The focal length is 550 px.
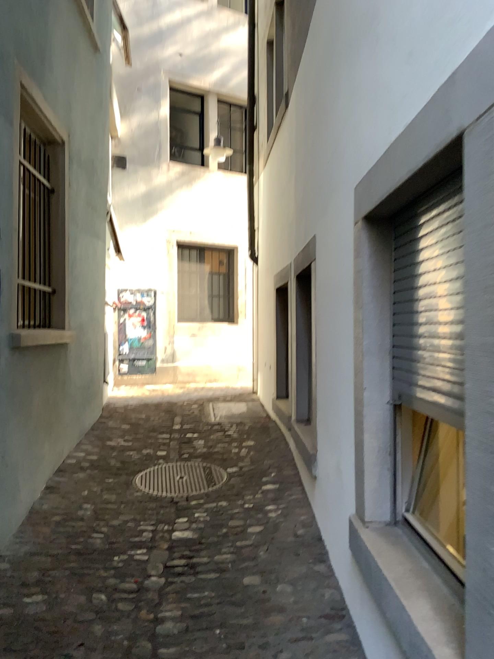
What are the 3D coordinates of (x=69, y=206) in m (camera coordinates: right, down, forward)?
(-1.50, -1.02, 4.61)

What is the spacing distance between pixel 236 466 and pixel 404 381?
268cm

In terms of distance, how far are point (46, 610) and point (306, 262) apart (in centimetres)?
261

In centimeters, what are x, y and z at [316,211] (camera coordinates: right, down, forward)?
(41, -71, 332)

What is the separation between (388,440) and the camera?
2.05m

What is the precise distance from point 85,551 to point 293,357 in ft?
7.03

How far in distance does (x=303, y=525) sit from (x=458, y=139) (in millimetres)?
2512

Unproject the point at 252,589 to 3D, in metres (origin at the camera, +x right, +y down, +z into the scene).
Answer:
(0.02, 1.20, 2.51)

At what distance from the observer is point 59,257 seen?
4328 millimetres

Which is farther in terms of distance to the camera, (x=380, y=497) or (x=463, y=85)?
(x=380, y=497)

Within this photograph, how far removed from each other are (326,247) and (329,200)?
9.0 inches

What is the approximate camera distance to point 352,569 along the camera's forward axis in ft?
7.19

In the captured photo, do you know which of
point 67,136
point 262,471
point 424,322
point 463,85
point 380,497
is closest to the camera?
point 463,85

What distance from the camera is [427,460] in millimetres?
2133

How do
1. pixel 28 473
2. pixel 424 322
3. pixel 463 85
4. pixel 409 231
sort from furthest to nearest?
pixel 28 473 > pixel 409 231 > pixel 424 322 > pixel 463 85

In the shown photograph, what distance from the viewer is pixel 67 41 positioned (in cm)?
451

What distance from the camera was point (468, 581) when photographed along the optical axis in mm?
1099

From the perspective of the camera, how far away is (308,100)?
3.70 m

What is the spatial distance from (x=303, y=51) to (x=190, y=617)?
365 cm

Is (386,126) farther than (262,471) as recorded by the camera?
No

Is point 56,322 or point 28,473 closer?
point 28,473

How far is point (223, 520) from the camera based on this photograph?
129 inches

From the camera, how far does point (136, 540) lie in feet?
9.80
